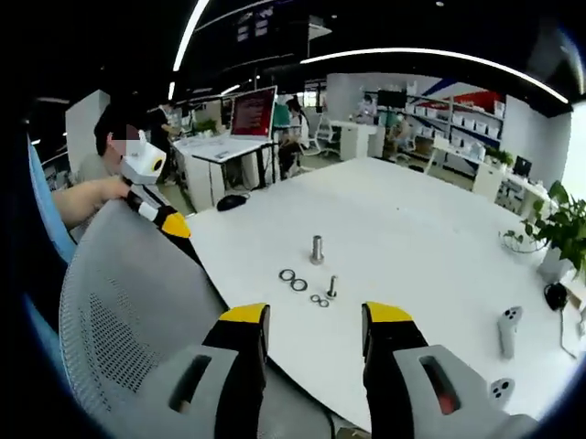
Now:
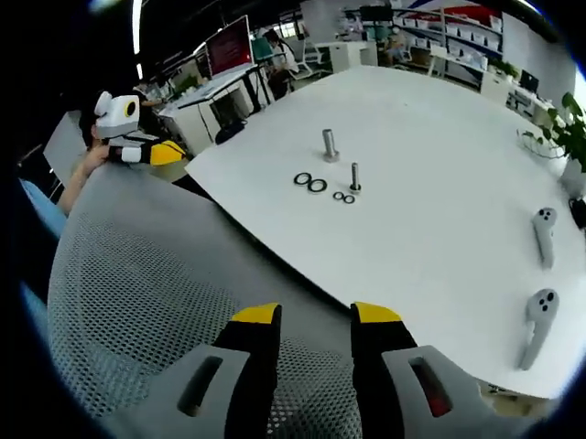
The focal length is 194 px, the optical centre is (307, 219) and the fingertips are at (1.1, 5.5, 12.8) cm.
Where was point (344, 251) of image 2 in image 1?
[311, 347]
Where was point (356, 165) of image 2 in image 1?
[335, 279]
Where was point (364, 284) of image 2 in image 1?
[328, 381]
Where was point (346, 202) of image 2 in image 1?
[321, 305]
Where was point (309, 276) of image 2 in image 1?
[278, 362]
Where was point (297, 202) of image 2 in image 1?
[278, 296]
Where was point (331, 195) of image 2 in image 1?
[309, 296]
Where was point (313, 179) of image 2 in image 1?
[296, 278]
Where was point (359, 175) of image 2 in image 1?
[336, 285]
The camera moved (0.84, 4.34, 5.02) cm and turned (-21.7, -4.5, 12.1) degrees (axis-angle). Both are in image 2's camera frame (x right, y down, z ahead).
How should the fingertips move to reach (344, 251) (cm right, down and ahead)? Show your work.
In image 1: (311, 347)
Lens distortion: too large to triangulate
Depth ≈ 26.3 cm
Right of the camera = (x − centre x) × depth ÷ focal length = (344 − 307) × 26.3 ÷ 194 = 5.0 cm
Down from the camera = (y − centre y) × depth ÷ focal length = (251 − 219) × 26.3 ÷ 194 = 4.3 cm
Offset = (right, down, depth) − fingertips = (5.0, 4.3, 26.3) − (1.1, 5.5, 12.8) = (3.9, -1.2, 13.5) cm
Between the fingers? no
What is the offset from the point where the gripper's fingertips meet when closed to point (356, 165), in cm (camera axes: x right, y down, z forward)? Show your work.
In image 1: (335, 279)
Lens distortion: too large to triangulate
Depth ≈ 29.1 cm
Right of the camera ≈ 7.7 cm
Down from the camera ≈ -8.4 cm
Offset = (right, down, depth) − fingertips = (7.7, -8.4, 29.1) − (1.1, 5.5, 12.8) = (6.6, -13.9, 16.3) cm
Between the fingers? no
